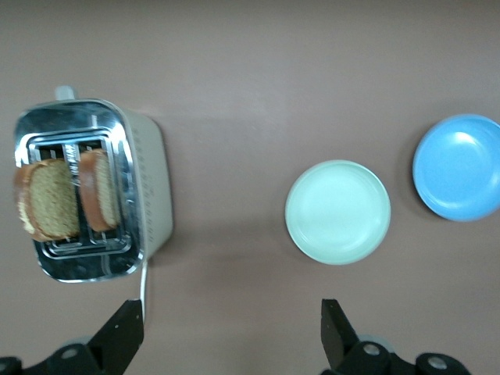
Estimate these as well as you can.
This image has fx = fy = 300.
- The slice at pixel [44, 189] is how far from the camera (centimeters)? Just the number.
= 38.0
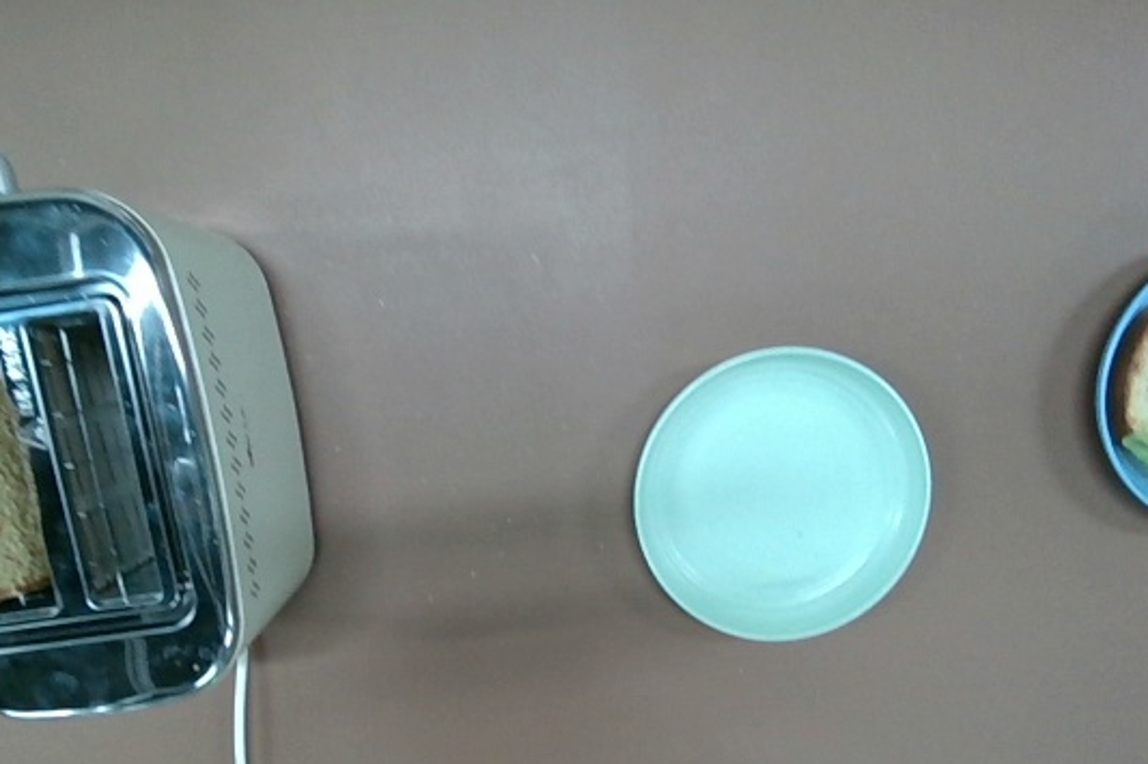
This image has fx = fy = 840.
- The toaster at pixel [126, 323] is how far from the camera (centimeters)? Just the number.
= 37.4
